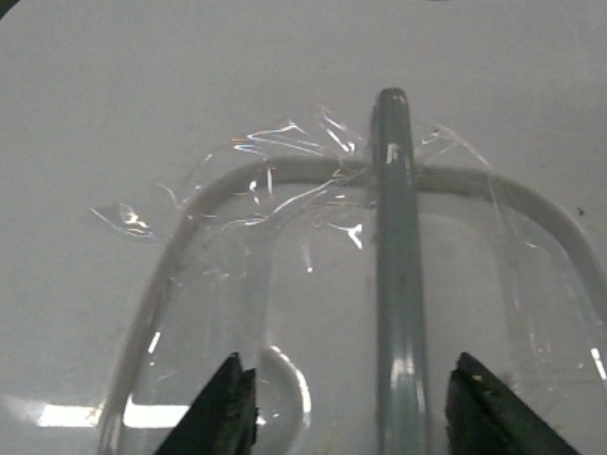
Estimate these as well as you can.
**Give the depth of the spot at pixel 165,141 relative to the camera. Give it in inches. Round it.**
Approximately 6 in

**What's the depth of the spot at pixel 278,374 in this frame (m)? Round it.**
Approximately 0.11 m

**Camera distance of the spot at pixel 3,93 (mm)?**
Approximately 157 mm

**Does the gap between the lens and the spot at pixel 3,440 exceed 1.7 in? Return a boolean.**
True

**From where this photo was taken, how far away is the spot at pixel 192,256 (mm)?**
Approximately 127 mm

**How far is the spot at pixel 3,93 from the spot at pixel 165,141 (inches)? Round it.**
Approximately 2 in

